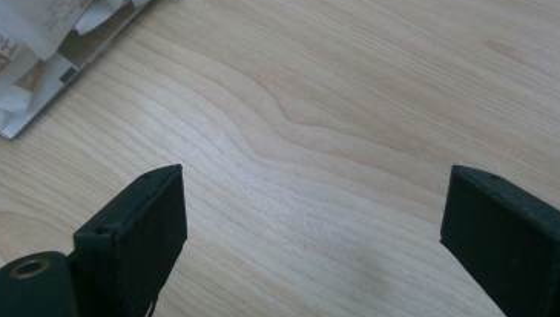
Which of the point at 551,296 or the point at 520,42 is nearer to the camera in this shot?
the point at 551,296

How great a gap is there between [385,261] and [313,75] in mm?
105

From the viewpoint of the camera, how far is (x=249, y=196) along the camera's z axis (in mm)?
161

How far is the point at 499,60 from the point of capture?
0.618ft

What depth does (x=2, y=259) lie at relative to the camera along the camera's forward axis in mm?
154

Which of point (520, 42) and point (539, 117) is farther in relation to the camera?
point (520, 42)

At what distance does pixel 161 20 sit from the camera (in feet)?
0.69

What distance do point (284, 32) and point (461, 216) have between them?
6.02 inches

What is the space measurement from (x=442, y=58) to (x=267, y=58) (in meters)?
0.10

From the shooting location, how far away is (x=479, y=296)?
0.458 ft

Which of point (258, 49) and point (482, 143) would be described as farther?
point (258, 49)

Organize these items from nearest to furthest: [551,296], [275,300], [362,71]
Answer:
[551,296]
[275,300]
[362,71]

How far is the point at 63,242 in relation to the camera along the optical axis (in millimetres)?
156

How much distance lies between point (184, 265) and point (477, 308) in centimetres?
12.7

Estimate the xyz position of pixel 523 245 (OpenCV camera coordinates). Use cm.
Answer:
(5.1, 1.8, 6.9)

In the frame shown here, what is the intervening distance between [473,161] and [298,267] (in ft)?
0.33

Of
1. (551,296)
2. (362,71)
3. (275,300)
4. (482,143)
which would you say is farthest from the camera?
(362,71)

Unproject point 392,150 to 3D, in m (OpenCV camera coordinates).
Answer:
(0.057, -0.004, 0.168)

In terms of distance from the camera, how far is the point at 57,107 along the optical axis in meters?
0.19

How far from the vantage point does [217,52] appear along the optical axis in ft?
0.65

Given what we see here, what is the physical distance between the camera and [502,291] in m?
0.07

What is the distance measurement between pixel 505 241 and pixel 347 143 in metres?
0.10

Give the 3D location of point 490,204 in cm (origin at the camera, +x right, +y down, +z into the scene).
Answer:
(5.0, 1.1, 7.8)
